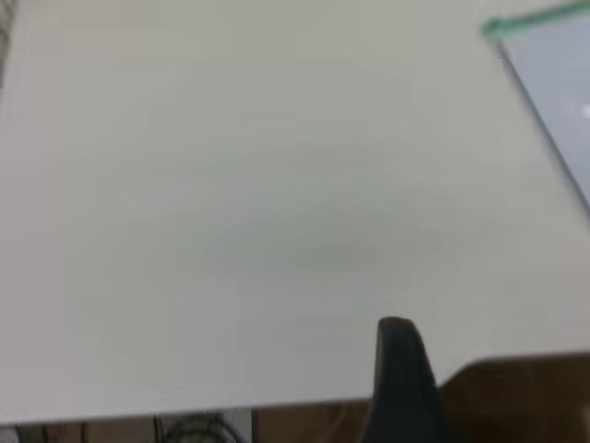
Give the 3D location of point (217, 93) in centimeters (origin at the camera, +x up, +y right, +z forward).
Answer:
(13.7, -8.5, 57.4)

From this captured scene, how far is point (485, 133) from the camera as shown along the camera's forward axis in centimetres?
53.6

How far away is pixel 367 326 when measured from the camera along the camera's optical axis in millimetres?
469

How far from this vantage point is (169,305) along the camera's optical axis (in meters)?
0.49

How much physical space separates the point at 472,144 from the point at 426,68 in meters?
0.10

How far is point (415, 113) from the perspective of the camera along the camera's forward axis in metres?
0.55

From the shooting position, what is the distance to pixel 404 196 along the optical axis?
1.692ft

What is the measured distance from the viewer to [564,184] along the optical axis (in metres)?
0.51

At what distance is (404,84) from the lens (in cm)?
56.4

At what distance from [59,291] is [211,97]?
0.772 ft

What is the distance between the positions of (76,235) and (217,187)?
5.28 inches

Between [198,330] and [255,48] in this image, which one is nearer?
[198,330]

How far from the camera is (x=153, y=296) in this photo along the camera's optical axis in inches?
19.38

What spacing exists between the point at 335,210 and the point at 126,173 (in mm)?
204

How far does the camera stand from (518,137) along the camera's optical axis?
0.53m

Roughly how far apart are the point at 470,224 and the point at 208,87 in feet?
0.96

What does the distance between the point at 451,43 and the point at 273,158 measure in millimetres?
219

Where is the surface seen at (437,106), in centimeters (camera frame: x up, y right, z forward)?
(11.8, 13.2, 55.2)

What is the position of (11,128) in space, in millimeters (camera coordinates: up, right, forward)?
(100, -291, 573)
